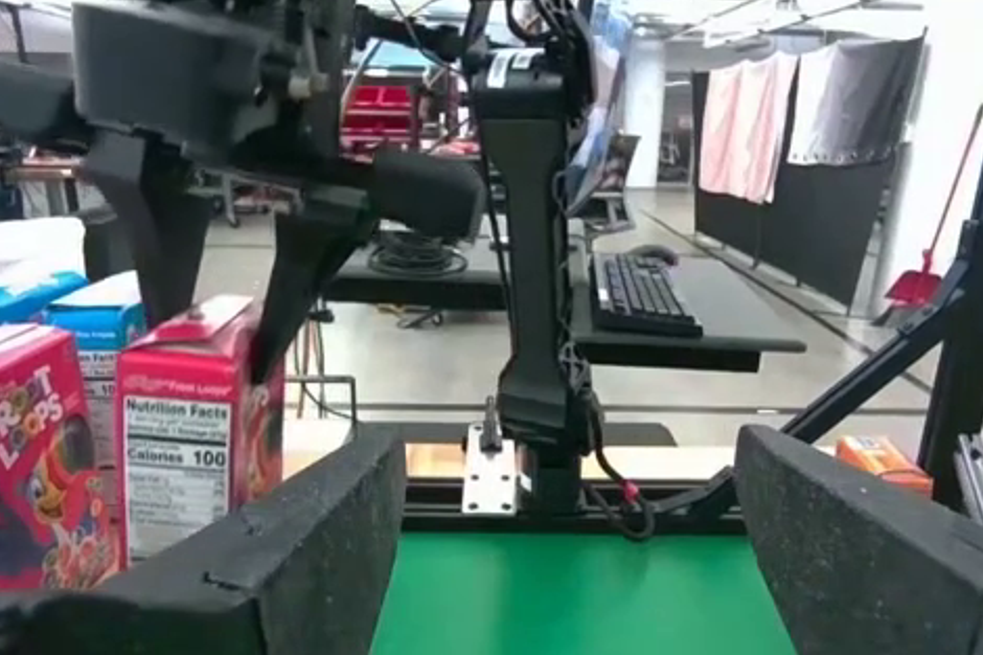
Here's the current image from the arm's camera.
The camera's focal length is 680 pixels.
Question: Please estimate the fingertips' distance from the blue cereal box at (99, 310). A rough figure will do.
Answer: About 12 inches.

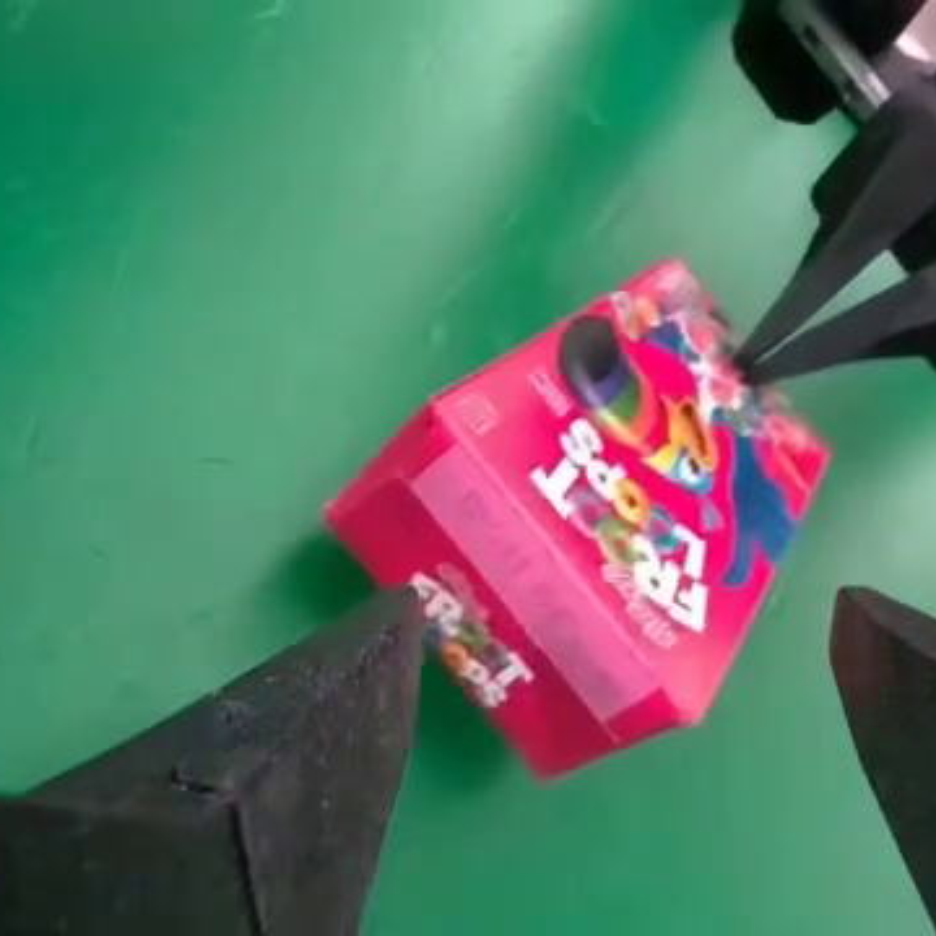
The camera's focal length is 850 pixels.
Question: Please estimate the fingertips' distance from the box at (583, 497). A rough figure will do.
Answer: About 2 inches.

